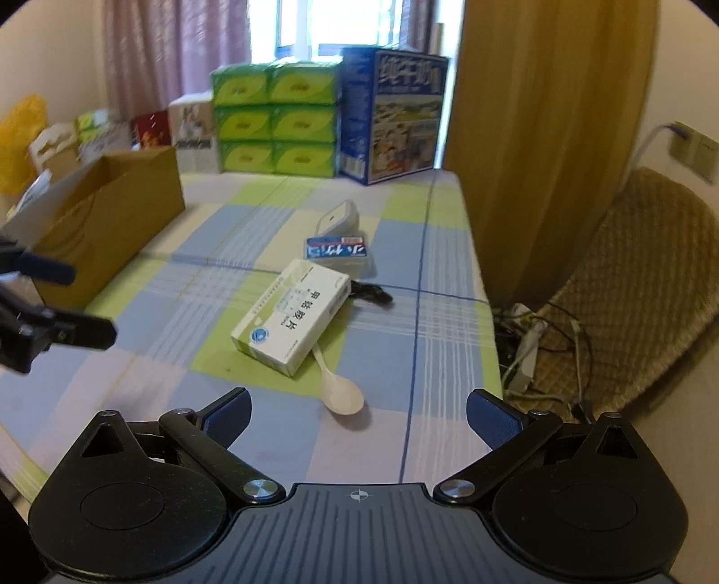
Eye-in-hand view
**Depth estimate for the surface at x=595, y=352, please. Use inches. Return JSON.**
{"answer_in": 25.0}

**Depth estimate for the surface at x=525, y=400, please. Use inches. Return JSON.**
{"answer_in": 25.9}

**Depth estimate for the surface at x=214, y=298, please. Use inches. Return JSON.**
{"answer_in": 15.3}

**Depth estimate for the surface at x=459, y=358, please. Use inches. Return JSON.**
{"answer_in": 13.3}

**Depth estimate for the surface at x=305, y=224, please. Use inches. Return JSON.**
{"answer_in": 20.4}

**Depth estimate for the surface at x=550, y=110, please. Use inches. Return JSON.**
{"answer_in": 22.6}

